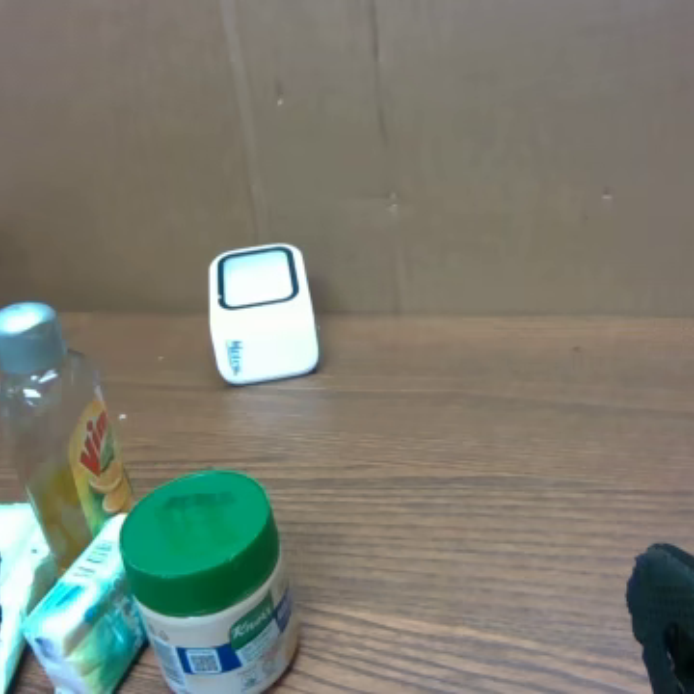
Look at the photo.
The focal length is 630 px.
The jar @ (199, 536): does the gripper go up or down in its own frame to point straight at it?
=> You'd move down.
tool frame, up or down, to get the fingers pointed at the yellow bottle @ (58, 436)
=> Move down.
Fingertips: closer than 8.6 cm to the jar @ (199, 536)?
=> No.
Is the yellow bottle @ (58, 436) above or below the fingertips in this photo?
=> The yellow bottle @ (58, 436) appears above the fingertips in the photo.
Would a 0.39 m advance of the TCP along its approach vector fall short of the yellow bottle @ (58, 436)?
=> No.
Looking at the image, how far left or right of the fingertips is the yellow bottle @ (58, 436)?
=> Something like 13.7 cm left.
